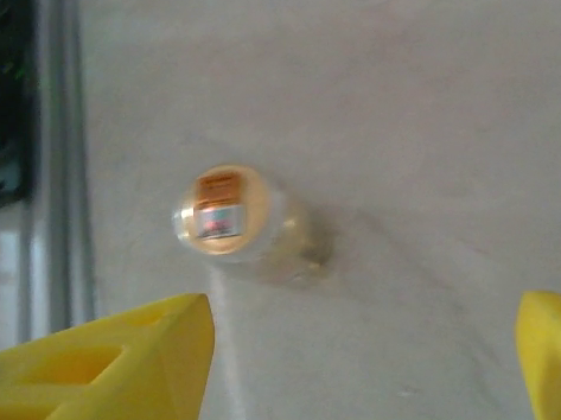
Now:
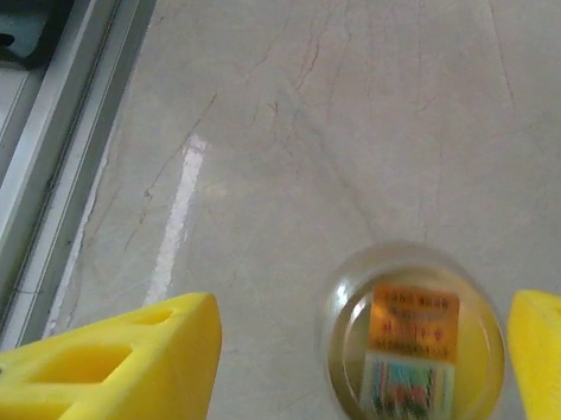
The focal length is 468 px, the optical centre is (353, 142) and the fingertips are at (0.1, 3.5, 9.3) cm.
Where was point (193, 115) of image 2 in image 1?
[137, 172]
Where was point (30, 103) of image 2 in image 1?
[30, 217]
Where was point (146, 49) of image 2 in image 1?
[91, 147]
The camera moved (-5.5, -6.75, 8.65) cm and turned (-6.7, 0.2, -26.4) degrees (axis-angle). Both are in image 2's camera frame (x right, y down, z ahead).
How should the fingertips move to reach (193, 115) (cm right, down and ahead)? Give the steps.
In image 1: (137, 172)
Lens distortion: small
Without the rotation = (137, 172) rotated by (6.7, -0.2, 26.4) degrees = (154, 18)
Shift in y = 18 - 115 = -97 px
Pixels from centre = 18 - 142 = -124 px
Depth = (focal length × move down - pixels from centre × move ahead) / shift = (468 × (-6.75) - (-124) × 8.65) / (-97) = (-3159 - (-1072.6)) / (-97) = -2086.4 / (-97) = 21.5 cm
Right of the camera = (x - centre x) × depth / focal length = (193 - 353) × 21.5 / 468 = -7.4 cm
Down from the camera = (y - centre y) × depth / focal length = (115 - 142) × 21.5 / 468 = -1.2 cm
Offset = (right, down, depth) - fingertips = (-7.4, -1.2, 21.5) - (0.1, 3.5, 9.3) = (-7.5, -4.7, 12.2) cm
Would the fingertips close on that exact spot? no
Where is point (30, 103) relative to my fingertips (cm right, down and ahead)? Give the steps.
In image 1: (30, 217)
Lens distortion: small
Without the rotation = (30, 217) rotated by (6.7, -0.2, 26.4) degrees = (38, 11)
Shift in y = 11 - 103 = -92 px
Pixels from centre = 11 - 142 = -131 px
Depth = (focal length × move down - pixels from centre × move ahead) / shift = (468 × (-6.75) - (-131) × 8.65) / (-92) = (-3159 - (-1133.15)) / (-92) = -2025.85 / (-92) = 22.0 cm
Right of the camera ≈ -15.4 cm
Down from the camera ≈ -1.9 cm
Offset = (right, down, depth) - fingertips = (-15.4, -1.9, 22.0) - (0.1, 3.5, 9.3) = (-15.5, -5.4, 12.7) cm
Would the fingertips close on that exact spot? no
